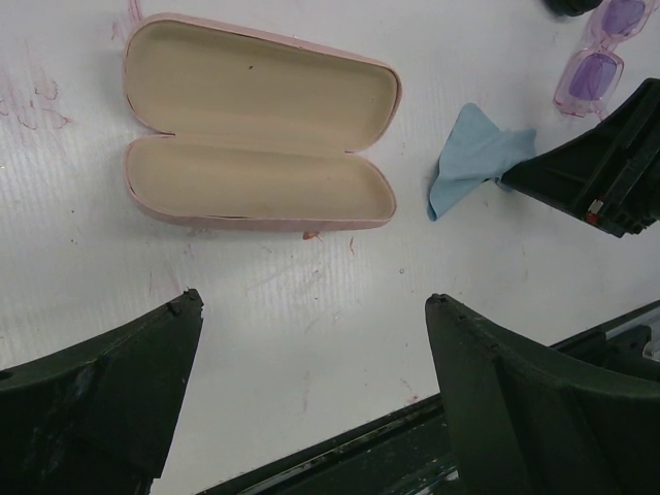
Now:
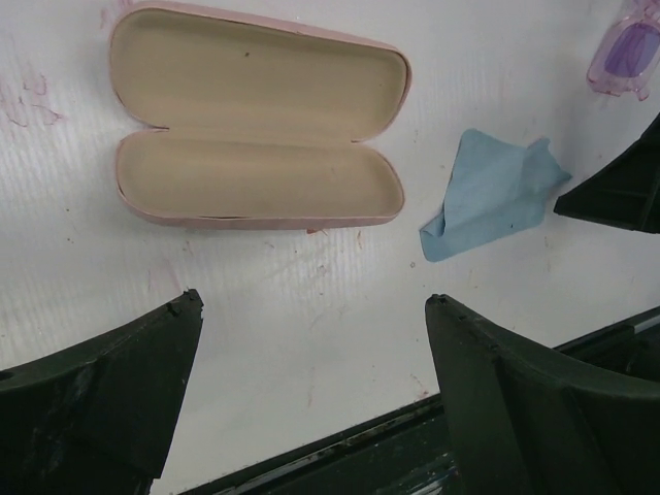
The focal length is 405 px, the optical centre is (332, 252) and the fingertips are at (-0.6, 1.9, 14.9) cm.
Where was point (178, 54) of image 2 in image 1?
[188, 64]
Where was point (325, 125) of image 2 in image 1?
[321, 135]
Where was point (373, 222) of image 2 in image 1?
[368, 225]
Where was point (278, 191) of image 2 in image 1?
[278, 196]
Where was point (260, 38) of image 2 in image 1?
[264, 52]
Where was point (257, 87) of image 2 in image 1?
[259, 98]
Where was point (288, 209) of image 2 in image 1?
[288, 213]
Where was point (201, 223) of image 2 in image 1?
[208, 222]
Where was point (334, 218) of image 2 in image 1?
[333, 220]
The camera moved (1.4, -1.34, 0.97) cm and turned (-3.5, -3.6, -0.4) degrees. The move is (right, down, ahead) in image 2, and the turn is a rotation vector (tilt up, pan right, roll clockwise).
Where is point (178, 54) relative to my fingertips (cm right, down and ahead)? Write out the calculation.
Same point in image 1: (188, 64)
Lens distortion: small
Corrected for the turn = (188, 64) rotated by (3.5, 3.6, 0.4) degrees = (214, 36)
Disparity in x = 214 − 178 = 36 px
Pixels from centre = 214 − 332 = -118 px
Depth = (focal length × move right − pixels from centre × move ahead) / disparity = (405 × 1.4 − (-118) × 0.97) / 36 = (567 − (-114.46)) / 36 = 681.46 / 36 = 18.9 cm
Right of the camera ≈ -7.3 cm
Down from the camera ≈ -9.4 cm
Offset = (right, down, depth) − fingertips = (-7.3, -9.4, 18.9) − (-0.6, 1.9, 14.9) = (-6.7, -11.3, 4.0) cm
If I closed now, would that point be between the fingertips? no
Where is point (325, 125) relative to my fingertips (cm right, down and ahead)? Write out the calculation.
Same point in image 1: (321, 135)
Lens distortion: small
Corrected for the turn = (321, 135) rotated by (3.5, 3.6, 0.4) degrees = (347, 108)
Disparity in x = 347 − 325 = 22 px
Pixels from centre = 347 − 332 = 15 px
Depth = (focal length × move right − pixels from centre × move ahead) / disparity = (405 × 1.4 − 15 × 0.97) / 22 = (567 − 14.55) / 22 = 552.45 / 22 = 25.1 cm
Right of the camera = (x − centre x) × depth / focal length = (325 − 332) × 25.1 / 405 = -0.4 cm
Down from the camera = (y − centre y) × depth / focal length = (125 − 252) × 25.1 / 405 = -7.9 cm
Offset = (right, down, depth) − fingertips = (-0.4, -7.9, 25.1) − (-0.6, 1.9, 14.9) = (0.2, -9.8, 10.2) cm
If I closed now, would that point be between the fingertips? no
